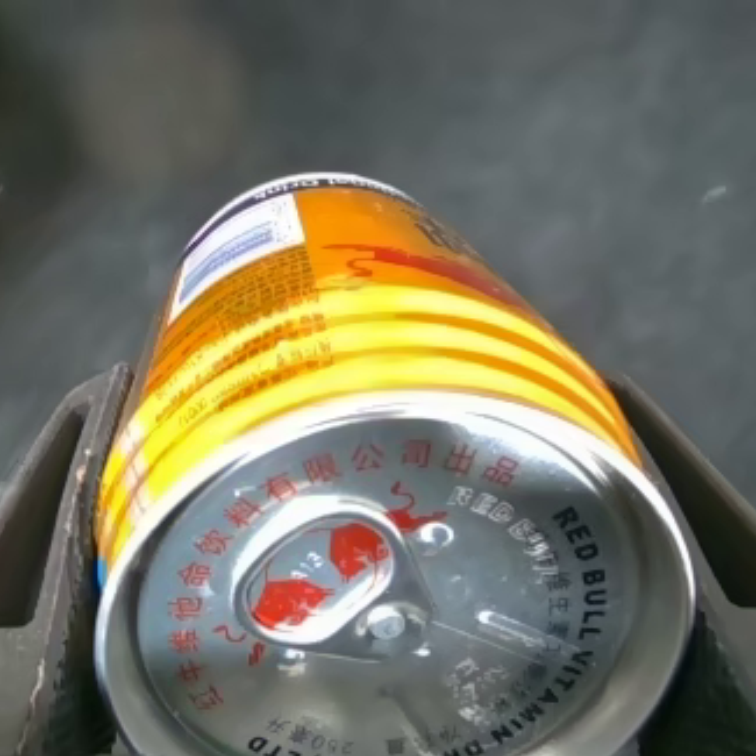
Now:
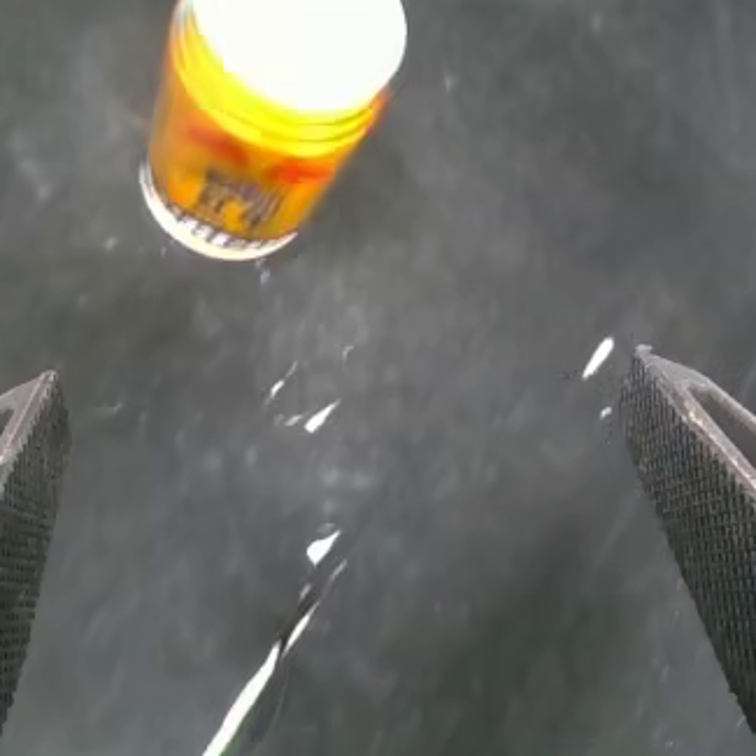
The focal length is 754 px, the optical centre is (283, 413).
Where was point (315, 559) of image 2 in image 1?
out of view
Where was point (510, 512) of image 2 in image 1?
hidden
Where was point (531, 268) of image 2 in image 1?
[735, 459]
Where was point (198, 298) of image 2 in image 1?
hidden
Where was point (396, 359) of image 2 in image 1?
hidden
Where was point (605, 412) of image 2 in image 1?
hidden
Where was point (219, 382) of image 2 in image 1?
hidden
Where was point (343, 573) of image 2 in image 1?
out of view
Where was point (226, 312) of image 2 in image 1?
hidden
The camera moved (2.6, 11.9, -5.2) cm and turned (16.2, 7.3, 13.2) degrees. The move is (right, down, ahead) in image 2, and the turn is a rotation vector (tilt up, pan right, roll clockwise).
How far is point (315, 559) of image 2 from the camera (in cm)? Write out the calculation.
In image 1: out of view, so can't triangulate
Depth ≈ 26.0 cm
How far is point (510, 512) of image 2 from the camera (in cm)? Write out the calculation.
In image 1: hidden, so can't triangulate
Depth ≈ 28.7 cm
